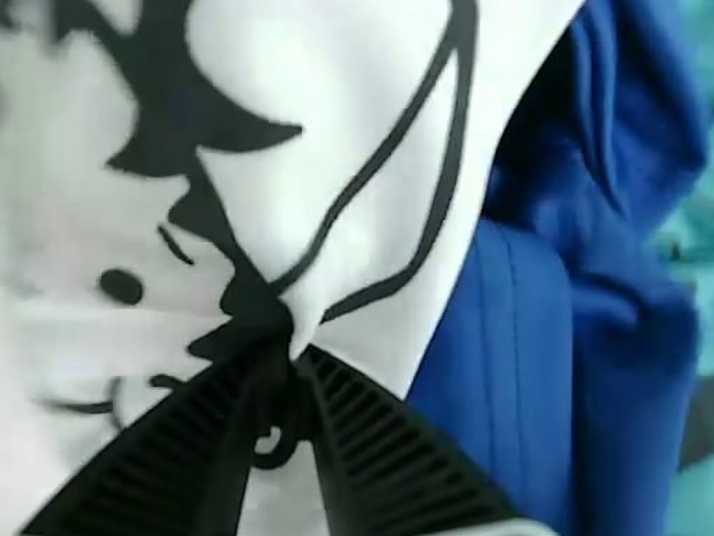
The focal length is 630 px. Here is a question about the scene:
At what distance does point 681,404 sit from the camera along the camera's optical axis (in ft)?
0.421

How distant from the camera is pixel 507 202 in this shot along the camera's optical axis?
0.449ft

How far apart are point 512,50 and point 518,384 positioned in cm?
6.9

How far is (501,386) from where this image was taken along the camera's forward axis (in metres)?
0.140

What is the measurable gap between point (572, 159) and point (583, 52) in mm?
21

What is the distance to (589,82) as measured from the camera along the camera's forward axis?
0.410 ft

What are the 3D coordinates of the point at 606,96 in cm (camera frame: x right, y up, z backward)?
(4.8, 3.3, -12.5)

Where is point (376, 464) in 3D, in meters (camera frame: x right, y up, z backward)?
(0.003, -0.031, -0.100)

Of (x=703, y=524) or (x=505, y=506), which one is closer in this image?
(x=505, y=506)

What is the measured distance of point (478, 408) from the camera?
14.1cm

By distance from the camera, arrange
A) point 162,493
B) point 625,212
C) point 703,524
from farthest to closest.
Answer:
point 703,524, point 625,212, point 162,493

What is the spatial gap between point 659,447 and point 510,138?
0.231 ft

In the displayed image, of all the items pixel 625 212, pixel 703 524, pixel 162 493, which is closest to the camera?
pixel 162 493

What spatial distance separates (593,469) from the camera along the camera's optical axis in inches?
5.45

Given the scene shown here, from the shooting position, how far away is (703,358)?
0.159 metres

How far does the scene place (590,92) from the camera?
0.413 ft

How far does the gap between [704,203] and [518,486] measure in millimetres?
80

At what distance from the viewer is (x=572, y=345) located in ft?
0.457

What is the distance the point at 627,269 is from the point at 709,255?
0.038 metres

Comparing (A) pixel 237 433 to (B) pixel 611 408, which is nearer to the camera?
(A) pixel 237 433

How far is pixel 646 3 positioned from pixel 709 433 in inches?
4.00

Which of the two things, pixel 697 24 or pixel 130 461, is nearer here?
pixel 130 461

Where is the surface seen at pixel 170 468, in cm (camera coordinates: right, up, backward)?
(-2.9, -3.1, -9.7)
